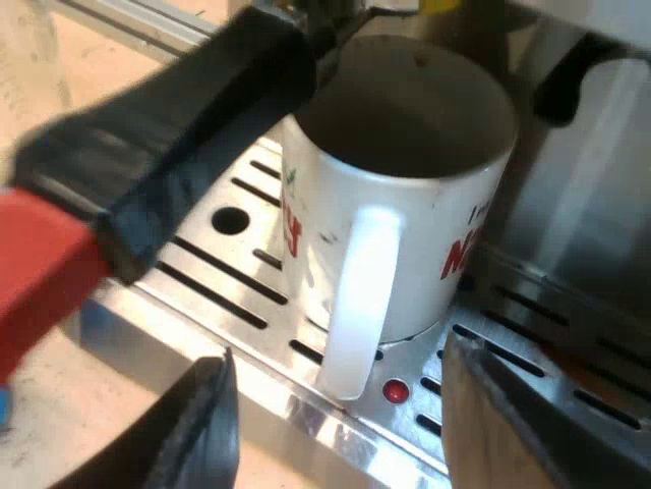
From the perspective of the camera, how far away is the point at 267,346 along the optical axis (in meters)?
0.258

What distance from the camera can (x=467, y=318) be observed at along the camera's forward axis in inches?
10.86

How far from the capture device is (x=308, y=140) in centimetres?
20.8

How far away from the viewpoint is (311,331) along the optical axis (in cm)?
26.4

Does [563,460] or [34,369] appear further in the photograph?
[34,369]

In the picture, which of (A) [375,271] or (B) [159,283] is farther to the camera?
(B) [159,283]

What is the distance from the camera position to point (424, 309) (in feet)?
0.827

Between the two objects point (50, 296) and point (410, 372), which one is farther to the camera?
point (410, 372)

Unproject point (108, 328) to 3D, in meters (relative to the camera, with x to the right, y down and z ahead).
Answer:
(-0.100, 0.032, 0.276)

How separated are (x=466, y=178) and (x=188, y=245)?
14.6 cm

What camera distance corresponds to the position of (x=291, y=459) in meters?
0.250

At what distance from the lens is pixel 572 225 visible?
276mm

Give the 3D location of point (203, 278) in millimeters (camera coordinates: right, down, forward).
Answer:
(-59, 10, 280)

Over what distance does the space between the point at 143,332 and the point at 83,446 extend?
0.204 ft

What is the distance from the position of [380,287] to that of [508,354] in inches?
3.87

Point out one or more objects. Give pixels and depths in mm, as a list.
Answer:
- small red button (394, 389): 249 mm

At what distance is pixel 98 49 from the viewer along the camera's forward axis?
467 millimetres

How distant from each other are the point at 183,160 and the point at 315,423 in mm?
135
